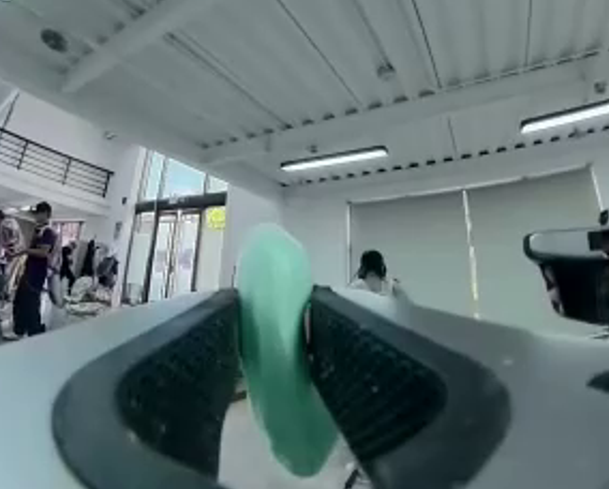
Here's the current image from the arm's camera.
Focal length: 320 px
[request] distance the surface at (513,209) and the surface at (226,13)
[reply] Approximately 430.0 centimetres.
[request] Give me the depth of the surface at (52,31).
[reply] 122.2 centimetres, roughly.
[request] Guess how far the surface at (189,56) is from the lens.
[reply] The depth is 202.6 centimetres.
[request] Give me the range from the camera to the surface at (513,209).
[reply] 412.9 centimetres or so.
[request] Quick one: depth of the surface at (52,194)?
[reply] Roughly 465.8 centimetres.
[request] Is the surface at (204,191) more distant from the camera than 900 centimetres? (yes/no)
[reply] No.
